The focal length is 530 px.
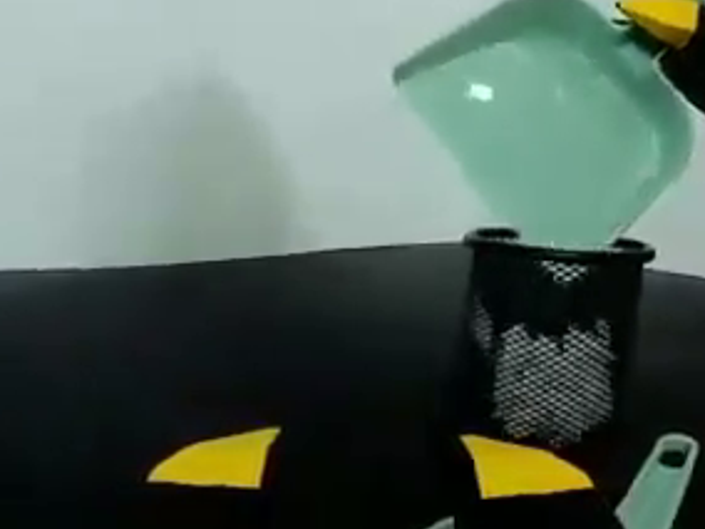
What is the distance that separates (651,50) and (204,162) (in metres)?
0.530

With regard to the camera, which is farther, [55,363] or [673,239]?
[673,239]

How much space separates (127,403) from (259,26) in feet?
1.786

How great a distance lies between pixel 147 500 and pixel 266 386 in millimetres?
218

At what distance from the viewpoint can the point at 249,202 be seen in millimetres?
691

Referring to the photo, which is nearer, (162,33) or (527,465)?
(527,465)

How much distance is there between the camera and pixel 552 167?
26.1cm

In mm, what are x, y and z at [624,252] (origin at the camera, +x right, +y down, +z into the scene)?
(113, -3, 199)

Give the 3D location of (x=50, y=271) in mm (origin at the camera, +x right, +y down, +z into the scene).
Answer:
(-340, 18, 525)

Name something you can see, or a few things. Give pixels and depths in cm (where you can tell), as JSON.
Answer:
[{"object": "mint-green plastic dustpan", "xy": [549, 115], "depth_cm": 26.3}, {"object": "black mesh bin", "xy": [557, 341]}]

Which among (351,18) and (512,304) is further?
(351,18)

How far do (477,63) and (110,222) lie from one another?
0.476 meters

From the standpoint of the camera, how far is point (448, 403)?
27.9 centimetres

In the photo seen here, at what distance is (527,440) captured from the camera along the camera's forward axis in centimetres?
22.1

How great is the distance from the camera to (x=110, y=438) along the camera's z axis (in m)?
0.215

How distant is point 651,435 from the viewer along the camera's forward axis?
22.4 centimetres

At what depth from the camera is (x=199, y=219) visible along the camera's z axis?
0.651m

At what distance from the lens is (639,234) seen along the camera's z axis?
707mm
